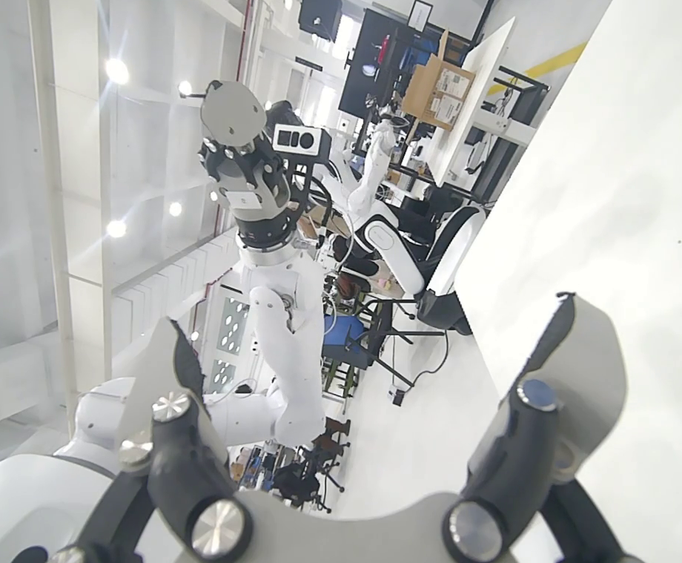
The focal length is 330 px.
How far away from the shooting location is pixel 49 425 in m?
4.344

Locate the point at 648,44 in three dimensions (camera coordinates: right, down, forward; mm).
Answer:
(281, -216, 281)

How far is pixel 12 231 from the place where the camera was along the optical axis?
10.870ft

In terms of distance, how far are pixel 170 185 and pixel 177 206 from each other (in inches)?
11.46

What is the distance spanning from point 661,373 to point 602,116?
0.894ft

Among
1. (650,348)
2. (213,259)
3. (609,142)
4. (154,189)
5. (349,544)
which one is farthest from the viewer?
(213,259)

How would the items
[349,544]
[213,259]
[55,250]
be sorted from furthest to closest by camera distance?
[213,259] → [55,250] → [349,544]

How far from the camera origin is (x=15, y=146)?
3.094m

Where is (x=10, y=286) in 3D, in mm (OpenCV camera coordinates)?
(-3083, 66, 3490)

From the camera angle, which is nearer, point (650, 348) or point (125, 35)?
point (650, 348)

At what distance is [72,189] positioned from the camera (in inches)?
135.11

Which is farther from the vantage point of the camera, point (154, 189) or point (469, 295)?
point (154, 189)

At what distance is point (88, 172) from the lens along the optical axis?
3.365 m

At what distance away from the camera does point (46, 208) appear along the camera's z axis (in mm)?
3454

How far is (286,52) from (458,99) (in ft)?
14.751

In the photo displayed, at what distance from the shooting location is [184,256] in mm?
5010

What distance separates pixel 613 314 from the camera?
9.00 inches

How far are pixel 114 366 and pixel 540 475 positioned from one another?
17.244ft

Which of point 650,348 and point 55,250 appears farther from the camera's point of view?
point 55,250

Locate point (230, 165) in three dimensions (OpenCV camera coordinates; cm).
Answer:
(-10.1, -10.8, 32.7)

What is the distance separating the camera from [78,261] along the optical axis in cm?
368.4

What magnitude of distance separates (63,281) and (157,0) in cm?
294.5

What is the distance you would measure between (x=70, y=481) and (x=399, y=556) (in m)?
0.437
